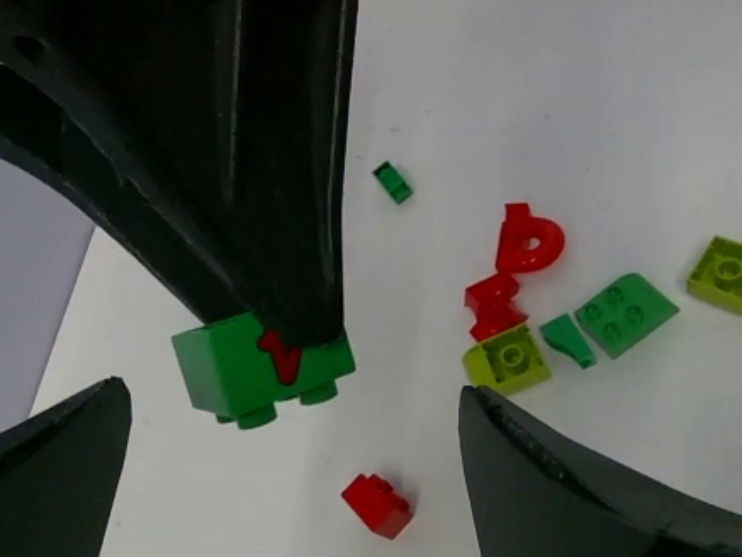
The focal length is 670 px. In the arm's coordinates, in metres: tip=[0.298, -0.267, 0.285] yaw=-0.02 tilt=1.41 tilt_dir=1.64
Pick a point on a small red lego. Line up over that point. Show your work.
Small red lego: at (382, 510)
Spot straight below the gripper: (292, 397)
Error right in the image ≈ -0.085 m, after correcting for the viewing angle (in raw pixels, the point is right of the landing spot)
Error up in the image ≈ 0.032 m, after correcting for the viewing angle (in raw pixels, the point is below the landing spot)
Image right, in the arm's axes = (cos(yaw), sin(yaw)) = (cos(-0.02), sin(-0.02)) = (1.000, -0.020)
Image up, in the arm's axes = (-sin(yaw), cos(yaw)) = (0.020, 1.000)
Move = error right · image right + error up · image up = -0.085 · (1.000, -0.020) + 0.032 · (0.020, 1.000) = (-0.084, 0.034) m
Target = tip + move = (0.298, -0.267) + (-0.084, 0.034) = (0.214, -0.233) m
Distance to move = √((-0.084)² + 0.034²) = 0.091 m
Lined up to begin with (within 0.02 m)? 0.091 ≥ 0.02, so no
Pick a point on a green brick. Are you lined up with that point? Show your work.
Green brick: at (629, 309)
Spot straight below the gripper: (292, 397)
Error right in the image ≈ 0.067 m
Error up in the image ≈ 0.131 m
Image right, in the arm's axes = (cos(yaw), sin(yaw)) = (cos(-0.02), sin(-0.02)) = (1.000, -0.020)
Image up, in the arm's axes = (-sin(yaw), cos(yaw)) = (0.020, 1.000)
Move = error right · image right + error up · image up = 0.067 · (1.000, -0.020) + 0.131 · (0.020, 1.000) = (0.070, 0.130) m
Target = tip + move = (0.298, -0.267) + (0.070, 0.130) = (0.368, -0.137) m
Distance to move = √(0.070² + 0.130²) = 0.148 m
Lined up (within 0.02 m)? 0.148 ≥ 0.02, so no
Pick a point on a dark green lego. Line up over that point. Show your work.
Dark green lego: at (561, 331)
Spot straight below the gripper: (292, 397)
Error right in the image ≈ 0.028 m
Error up in the image ≈ 0.129 m
Image right, in the arm's axes = (cos(yaw), sin(yaw)) = (cos(-0.02), sin(-0.02)) = (1.000, -0.020)
Image up, in the arm's axes = (-sin(yaw), cos(yaw)) = (0.020, 1.000)
Move = error right · image right + error up · image up = 0.028 · (1.000, -0.020) + 0.129 · (0.020, 1.000) = (0.031, 0.128) m
Target = tip + move = (0.298, -0.267) + (0.031, 0.128) = (0.329, -0.139) m
Distance to move = √(0.031² + 0.128²) = 0.132 m
Lined up to begin with (within 0.02 m)? 0.132 ≥ 0.02, so no
